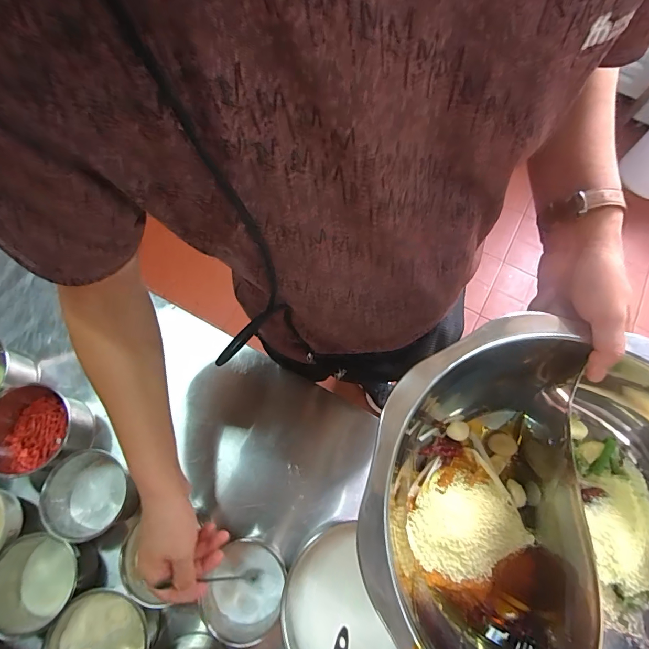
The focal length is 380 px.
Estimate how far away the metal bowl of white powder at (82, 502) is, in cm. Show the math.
Edges: (83, 450), (83, 543)
Physical size ≈ 14.1 cm
Size in pixels = 543 - 450 = 93 px
Distance = focal length · physical size / size in pixels = 380 · 14.1 / 93 = 57.6 cm
